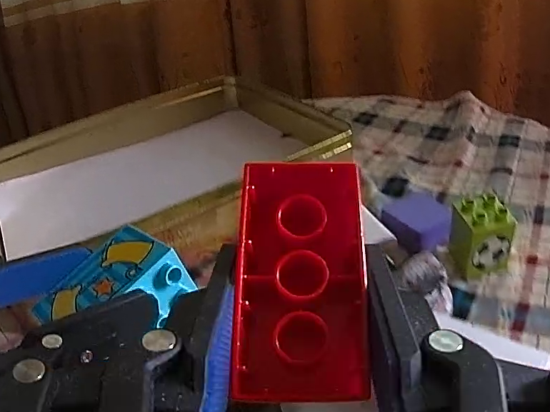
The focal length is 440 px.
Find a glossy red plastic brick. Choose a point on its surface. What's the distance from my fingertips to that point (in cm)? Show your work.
Where the fingertips would meet: at (300, 265), depth ≈ 12.9 cm
Glossy red plastic brick: at (301, 275), depth ≈ 10.3 cm
Forward = object depth - fingertip depth = 10.3 - 12.9 = -2.6 cm
Right of the fingertips ≈ 0.0 cm
Down from the fingertips ≈ -0.5 cm
Distance = √(forward² + right² + down²) = √((-2.6)² + 0.0² + (-0.5)²) = 2.6 cm
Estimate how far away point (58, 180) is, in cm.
36.6
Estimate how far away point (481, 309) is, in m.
0.226
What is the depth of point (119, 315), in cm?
14.0
